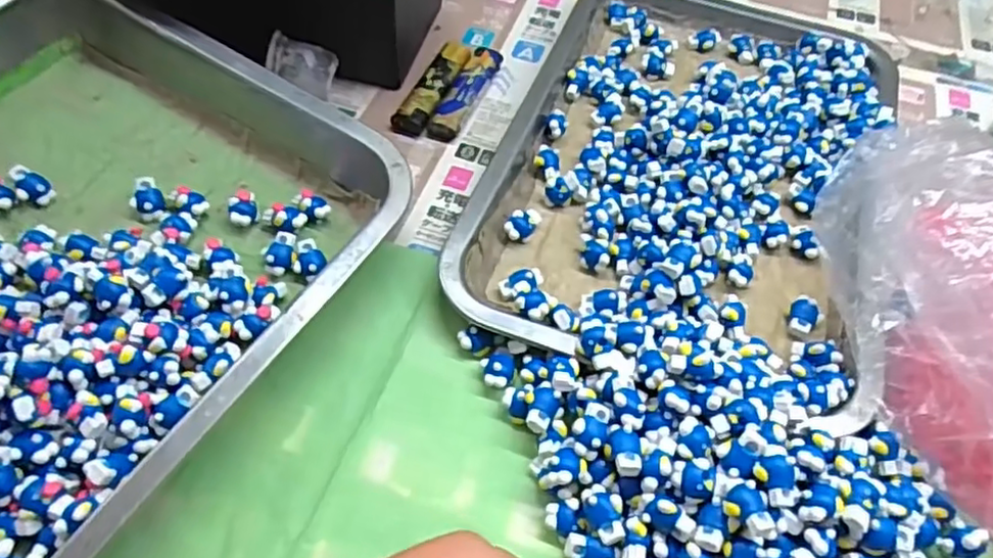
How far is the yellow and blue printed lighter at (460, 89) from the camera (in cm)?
43.3
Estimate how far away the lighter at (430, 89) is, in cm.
43.4
